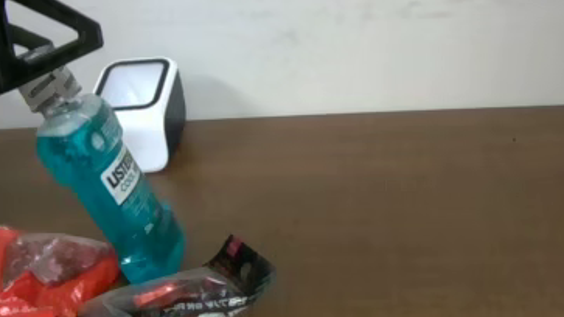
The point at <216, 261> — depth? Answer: The point at <216, 261> lies at roughly 361 mm from the camera.
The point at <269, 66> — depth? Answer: The point at <269, 66> lies at roughly 614 mm from the camera.
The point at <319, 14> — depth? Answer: The point at <319, 14> lies at roughly 575 mm from the camera.
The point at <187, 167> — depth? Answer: The point at <187, 167> lies at roughly 545 mm from the camera.
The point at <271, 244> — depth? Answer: The point at <271, 244> lies at roughly 406 mm from the camera.
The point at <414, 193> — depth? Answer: The point at <414, 193> lies at roughly 448 mm from the camera.
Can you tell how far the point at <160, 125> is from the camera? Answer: The picture puts the point at <160, 125> at a depth of 518 mm.
